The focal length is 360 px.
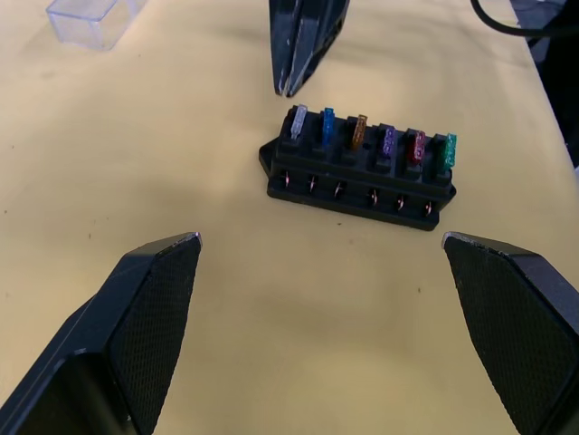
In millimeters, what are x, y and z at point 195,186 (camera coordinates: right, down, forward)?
(-56, -18, 214)

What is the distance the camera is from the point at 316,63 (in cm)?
15.3

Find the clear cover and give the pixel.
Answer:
[91,17]

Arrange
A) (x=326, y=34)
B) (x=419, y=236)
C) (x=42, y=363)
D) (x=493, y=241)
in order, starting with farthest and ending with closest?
1. (x=419, y=236)
2. (x=326, y=34)
3. (x=493, y=241)
4. (x=42, y=363)

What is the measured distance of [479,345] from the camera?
8.4cm

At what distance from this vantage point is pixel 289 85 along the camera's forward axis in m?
0.153

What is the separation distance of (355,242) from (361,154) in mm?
49

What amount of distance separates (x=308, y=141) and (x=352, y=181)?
0.033m

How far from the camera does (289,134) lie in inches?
7.78

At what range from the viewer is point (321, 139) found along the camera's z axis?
7.76 inches

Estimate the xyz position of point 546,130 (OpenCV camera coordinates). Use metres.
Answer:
(0.199, -0.066, 0.269)

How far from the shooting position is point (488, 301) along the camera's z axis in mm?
81

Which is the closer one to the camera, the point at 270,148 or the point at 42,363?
the point at 42,363

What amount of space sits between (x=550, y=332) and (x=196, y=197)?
18.2 cm

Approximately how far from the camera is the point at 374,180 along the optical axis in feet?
0.632

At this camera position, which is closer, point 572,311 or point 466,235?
point 572,311

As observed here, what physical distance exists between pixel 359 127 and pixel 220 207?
0.301 ft

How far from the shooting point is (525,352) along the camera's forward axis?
6.8 cm
